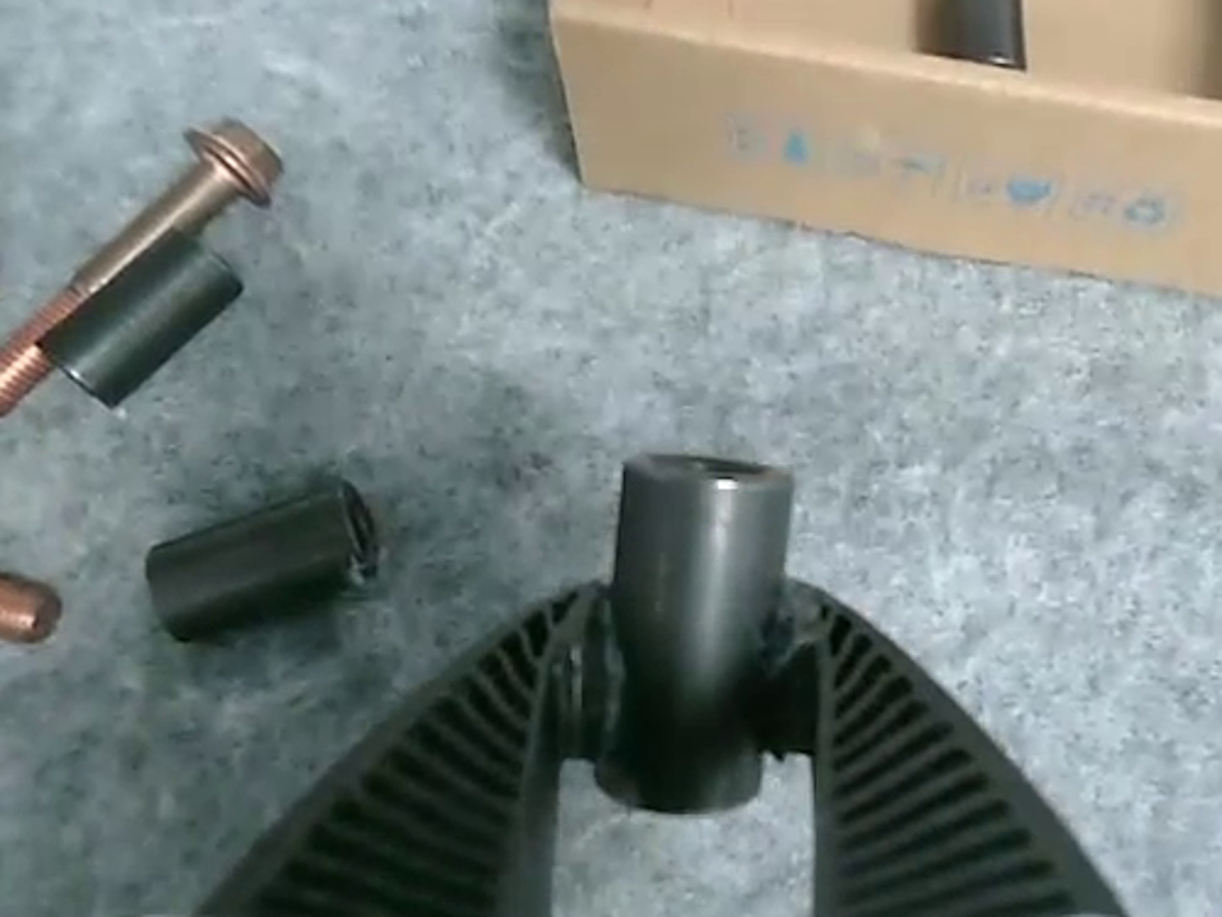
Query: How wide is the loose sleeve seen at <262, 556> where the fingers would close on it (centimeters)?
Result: 1.8 cm
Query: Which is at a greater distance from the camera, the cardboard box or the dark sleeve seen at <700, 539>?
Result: The cardboard box
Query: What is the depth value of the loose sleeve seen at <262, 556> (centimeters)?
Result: 18.4 cm
